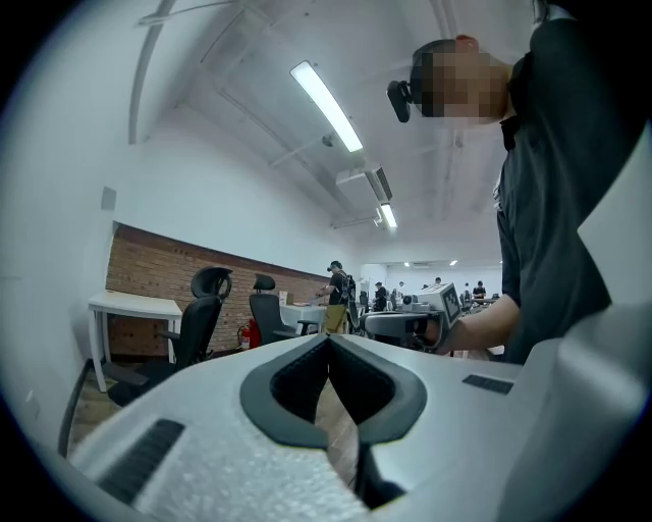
Operator: Which has more distance from the camera: the spot at pixel 454,176 or the spot at pixel 230,207?
A) the spot at pixel 454,176
B) the spot at pixel 230,207
Robot: A
Operator: Which is the far one, the spot at pixel 196,242 or the spot at pixel 241,293?
A) the spot at pixel 196,242
B) the spot at pixel 241,293
Robot: B
Operator: depth from camera for the spot at pixel 300,123
A) 3.1 ft
B) 1.6 ft
C) 5.8 ft
Robot: C
Operator: Where along the depth axis is the spot at pixel 268,305, counting from the camera?
A) 5.2 ft
B) 8.4 ft
Robot: A
Operator: Between the spot at pixel 196,242 and the spot at pixel 241,293, how far is it?
A) 5.1 ft
B) 2.0 ft
C) 3.2 ft
Robot: C
